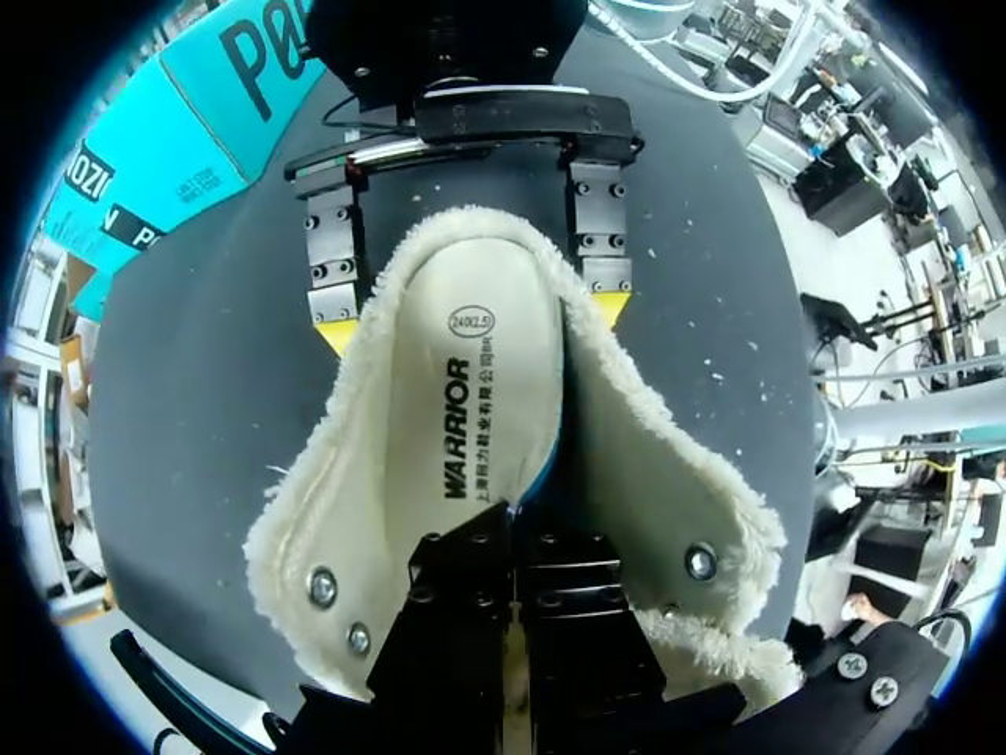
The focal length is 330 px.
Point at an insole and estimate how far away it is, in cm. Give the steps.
Pixel: (477, 370)
Endpoints: (392, 392), (560, 404)
Apparent span = sqrt((560 - 392)**2 + (404 - 392)**2) = 168 px
True span ~ 5.1 cm
Distance from the camera = focal length * true span / apparent span = 330 * 5.1 / 168 = 10.0 cm
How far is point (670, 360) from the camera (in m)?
0.152
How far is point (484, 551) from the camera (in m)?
0.079
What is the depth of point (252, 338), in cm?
14.3
